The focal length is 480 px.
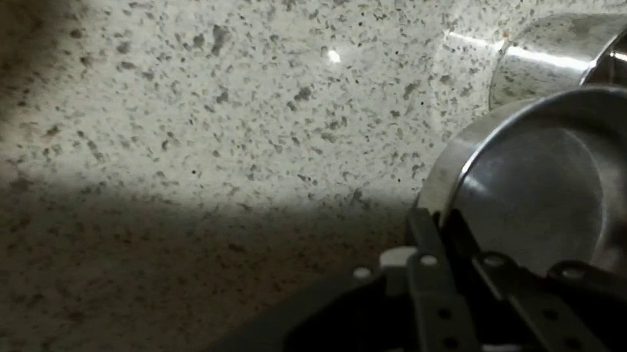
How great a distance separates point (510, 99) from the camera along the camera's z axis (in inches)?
10.57

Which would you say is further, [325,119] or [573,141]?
[325,119]

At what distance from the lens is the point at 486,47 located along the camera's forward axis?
0.885 feet

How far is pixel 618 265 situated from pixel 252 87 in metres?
0.189

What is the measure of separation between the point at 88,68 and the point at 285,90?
3.69 inches

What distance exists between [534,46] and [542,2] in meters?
0.034

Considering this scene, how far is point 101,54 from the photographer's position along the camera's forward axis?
0.233 metres

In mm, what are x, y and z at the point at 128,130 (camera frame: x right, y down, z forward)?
(-92, -23, 247)

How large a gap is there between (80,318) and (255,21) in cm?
19.3

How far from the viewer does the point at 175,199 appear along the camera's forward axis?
0.266 metres

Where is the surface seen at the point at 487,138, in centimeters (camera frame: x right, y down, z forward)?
(5.7, -1.3, 15.3)

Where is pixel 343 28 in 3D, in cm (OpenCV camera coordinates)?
(1.6, -7.7, 25.0)

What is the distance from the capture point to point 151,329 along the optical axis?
291 mm

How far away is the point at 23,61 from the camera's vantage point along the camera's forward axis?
0.227m

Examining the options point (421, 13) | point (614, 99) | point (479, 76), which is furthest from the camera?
point (479, 76)

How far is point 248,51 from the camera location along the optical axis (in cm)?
24.5

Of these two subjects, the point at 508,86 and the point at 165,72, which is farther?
the point at 508,86

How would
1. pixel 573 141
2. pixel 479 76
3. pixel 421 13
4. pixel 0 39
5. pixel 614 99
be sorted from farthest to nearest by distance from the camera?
1. pixel 479 76
2. pixel 421 13
3. pixel 0 39
4. pixel 573 141
5. pixel 614 99

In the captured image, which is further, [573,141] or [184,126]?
[184,126]

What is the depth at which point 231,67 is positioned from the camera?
24.6cm

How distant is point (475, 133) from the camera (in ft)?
0.537

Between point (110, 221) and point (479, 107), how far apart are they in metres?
0.219
